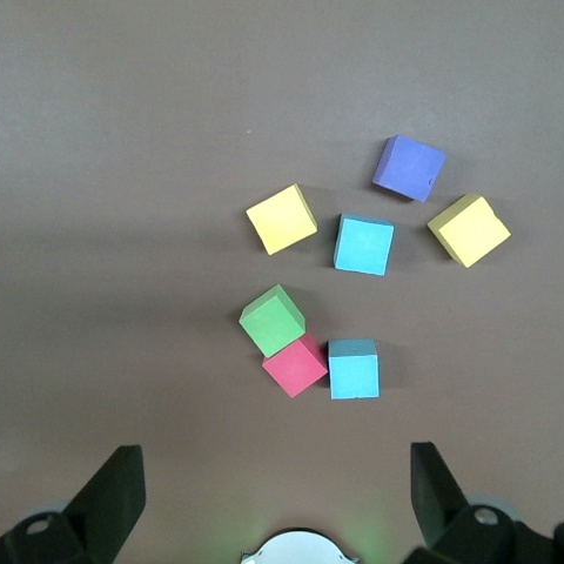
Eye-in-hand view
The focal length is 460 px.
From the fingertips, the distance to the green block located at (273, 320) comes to 388 mm.
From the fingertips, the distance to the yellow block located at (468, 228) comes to 425 mm.
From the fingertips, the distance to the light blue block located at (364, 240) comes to 392 mm.
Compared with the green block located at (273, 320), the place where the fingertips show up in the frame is lower.
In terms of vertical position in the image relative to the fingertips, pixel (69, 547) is further down.
